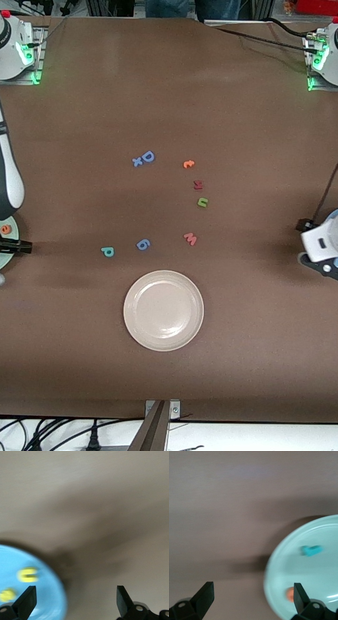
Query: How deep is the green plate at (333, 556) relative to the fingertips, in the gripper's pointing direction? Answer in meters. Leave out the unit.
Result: 0.045
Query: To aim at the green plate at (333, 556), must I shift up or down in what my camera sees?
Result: up
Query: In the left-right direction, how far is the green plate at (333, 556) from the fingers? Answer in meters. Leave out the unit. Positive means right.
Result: 0.117
